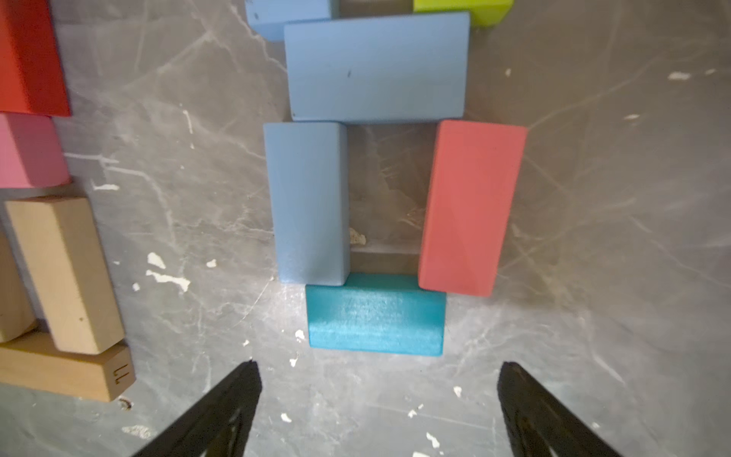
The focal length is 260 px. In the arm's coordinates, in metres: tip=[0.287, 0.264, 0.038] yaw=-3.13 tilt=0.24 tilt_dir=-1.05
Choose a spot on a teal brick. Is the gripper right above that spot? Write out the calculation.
Teal brick: pixel (375, 318)
Where the gripper would land: (379, 343)
Gap right in the image ≈ -0.002 m
Gap up in the image ≈ 0.012 m
Image right, in the arm's axes = (cos(yaw), sin(yaw)) = (cos(-3.13), sin(-3.13)) = (-1.000, -0.012)
Image up, in the arm's axes = (-sin(yaw), cos(yaw)) = (0.012, -1.000)
Move = gap right × image right + gap up × image up = -0.002 × (-1.000, -0.012) + 0.012 × (0.012, -1.000) = (0.002, -0.012) m
New position = tip + move = (0.287, 0.264) + (0.002, -0.012) = (0.289, 0.252) m
Distance to move = √(0.002² + (-0.012)²) = 0.012 m
Lined up (within 0.02 m)? 0.012 < 0.02, so yes
